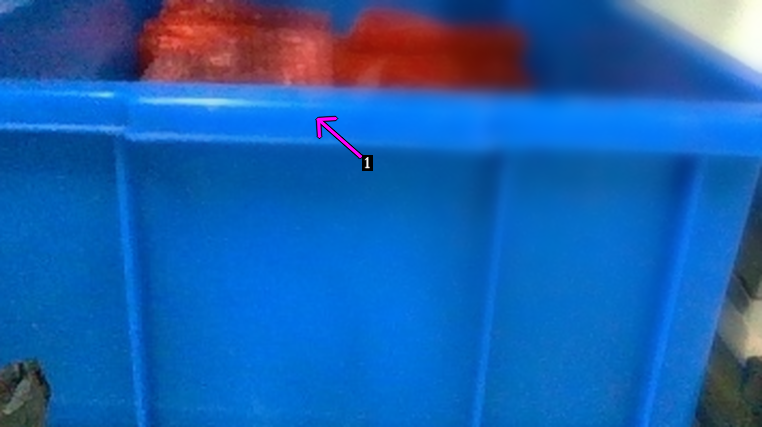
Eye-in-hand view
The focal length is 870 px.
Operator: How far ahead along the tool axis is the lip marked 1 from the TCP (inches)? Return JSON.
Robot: {"result_in": 7.5}
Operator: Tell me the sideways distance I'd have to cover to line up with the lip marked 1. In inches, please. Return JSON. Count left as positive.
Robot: {"left_in": 0.4}
